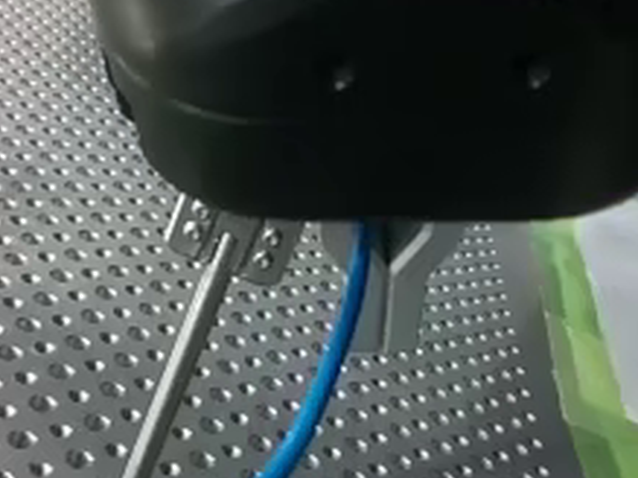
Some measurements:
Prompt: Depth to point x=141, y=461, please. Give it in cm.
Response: approx. 26 centimeters

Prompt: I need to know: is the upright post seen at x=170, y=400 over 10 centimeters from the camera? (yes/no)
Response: yes

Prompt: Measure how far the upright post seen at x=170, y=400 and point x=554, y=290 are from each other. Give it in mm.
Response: approx. 385 millimeters

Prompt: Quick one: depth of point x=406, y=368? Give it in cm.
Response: approx. 43 centimeters

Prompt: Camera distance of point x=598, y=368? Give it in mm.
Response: approx. 509 millimeters

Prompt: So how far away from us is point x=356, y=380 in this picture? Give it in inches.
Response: approx. 16 inches

